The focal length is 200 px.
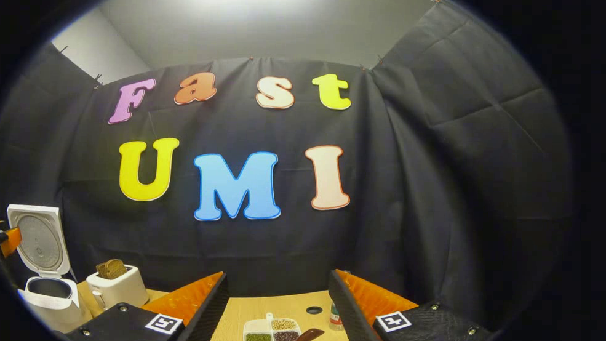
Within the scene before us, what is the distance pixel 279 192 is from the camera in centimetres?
78.9

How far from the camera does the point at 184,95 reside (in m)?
0.825

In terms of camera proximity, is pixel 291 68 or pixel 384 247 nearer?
pixel 384 247

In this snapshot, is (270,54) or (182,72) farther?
(270,54)

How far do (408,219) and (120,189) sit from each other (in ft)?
4.192

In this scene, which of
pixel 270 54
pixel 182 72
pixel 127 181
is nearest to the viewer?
pixel 127 181

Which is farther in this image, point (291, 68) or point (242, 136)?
point (291, 68)

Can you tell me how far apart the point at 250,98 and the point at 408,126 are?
765 millimetres

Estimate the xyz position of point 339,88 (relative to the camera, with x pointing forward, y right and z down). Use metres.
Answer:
(1.043, 0.224, -0.535)

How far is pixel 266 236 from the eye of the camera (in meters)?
0.729

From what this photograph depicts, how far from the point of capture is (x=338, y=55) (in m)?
1.765

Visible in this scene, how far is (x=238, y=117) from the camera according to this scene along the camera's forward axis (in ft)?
2.785

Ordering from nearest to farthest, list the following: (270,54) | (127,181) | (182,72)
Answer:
(127,181)
(182,72)
(270,54)

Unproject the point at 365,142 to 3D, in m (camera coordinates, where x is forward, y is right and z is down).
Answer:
(0.930, 0.309, -0.159)

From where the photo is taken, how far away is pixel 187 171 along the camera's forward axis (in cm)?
73.1

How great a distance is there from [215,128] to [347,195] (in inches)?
26.43

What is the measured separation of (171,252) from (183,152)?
0.495 m

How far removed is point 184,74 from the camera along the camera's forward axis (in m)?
0.849

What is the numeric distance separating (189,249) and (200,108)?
2.426ft

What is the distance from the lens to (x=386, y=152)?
857 mm

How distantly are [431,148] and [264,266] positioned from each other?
2.833 feet

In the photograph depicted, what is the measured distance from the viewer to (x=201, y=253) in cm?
65.4

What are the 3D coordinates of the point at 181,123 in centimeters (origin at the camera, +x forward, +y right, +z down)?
(78.0, -55.5, -26.9)
